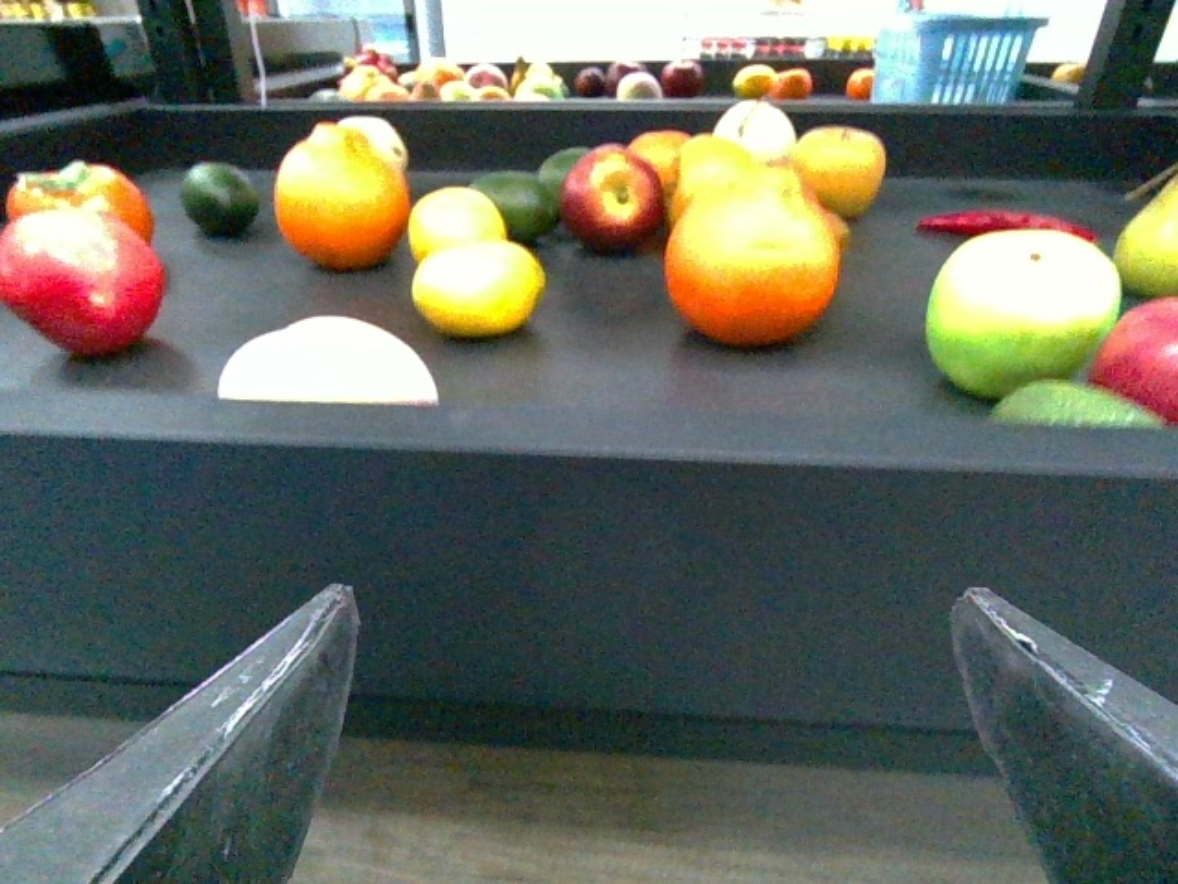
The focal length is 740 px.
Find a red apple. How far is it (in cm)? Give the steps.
Position in the image: (612, 194)
Endpoints: (576, 163), (649, 236)
Apparent size = sqrt((649 - 576)^2 + (236 - 163)^2) = 103 px
Actual size ≈ 7.8 cm
Distance = focal length * actual size / apparent size = 740 * 7.8 / 103 = 56.0 cm
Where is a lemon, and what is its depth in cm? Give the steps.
Position in the image: (475, 290)
Endpoints: (413, 288), (543, 288)
Apparent size = 543 - 413 = 130 px
Actual size ≈ 7.7 cm
Distance = focal length * actual size / apparent size = 740 * 7.7 / 130 = 43.8 cm
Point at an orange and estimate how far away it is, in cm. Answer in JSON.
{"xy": [341, 201], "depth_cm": 51.5}
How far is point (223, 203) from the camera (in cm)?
61.3
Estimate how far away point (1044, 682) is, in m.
0.081
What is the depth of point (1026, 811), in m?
0.086
